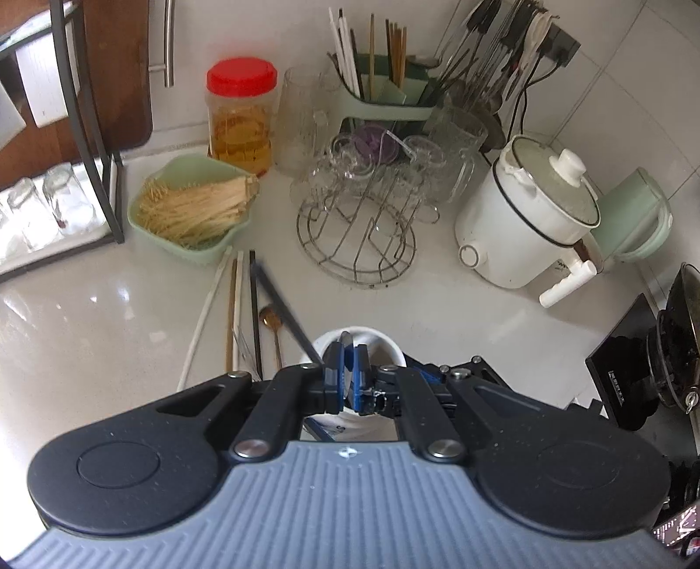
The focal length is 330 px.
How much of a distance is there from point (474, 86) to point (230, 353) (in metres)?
0.579

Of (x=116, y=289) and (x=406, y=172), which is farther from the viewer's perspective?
(x=406, y=172)

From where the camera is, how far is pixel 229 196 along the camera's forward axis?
327 millimetres

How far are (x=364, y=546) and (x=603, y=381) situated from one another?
0.620m

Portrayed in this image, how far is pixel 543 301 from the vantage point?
18.14 inches

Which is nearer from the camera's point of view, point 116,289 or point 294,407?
point 294,407

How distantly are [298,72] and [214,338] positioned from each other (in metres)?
0.362

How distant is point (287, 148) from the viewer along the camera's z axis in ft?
1.478

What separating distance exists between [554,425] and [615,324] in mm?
710

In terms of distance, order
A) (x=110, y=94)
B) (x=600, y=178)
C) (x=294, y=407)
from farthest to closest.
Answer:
(x=600, y=178), (x=110, y=94), (x=294, y=407)

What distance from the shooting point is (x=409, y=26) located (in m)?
0.411

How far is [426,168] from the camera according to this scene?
406 mm

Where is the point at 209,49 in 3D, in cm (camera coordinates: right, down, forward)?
(-18.9, -30.6, 33.5)

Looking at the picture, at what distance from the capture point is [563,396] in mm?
406

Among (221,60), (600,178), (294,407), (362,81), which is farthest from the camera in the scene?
(600,178)

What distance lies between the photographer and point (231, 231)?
0.331 meters

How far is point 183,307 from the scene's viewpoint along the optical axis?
1.106ft

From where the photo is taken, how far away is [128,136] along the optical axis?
316 mm

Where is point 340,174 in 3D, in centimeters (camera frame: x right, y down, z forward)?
(-1.0, -11.6, 36.2)

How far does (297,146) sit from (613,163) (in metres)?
0.915

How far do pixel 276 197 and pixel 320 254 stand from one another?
11.4 cm

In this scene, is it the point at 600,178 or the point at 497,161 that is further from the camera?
the point at 600,178

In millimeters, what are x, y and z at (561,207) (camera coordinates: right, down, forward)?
(257, -83, 331)
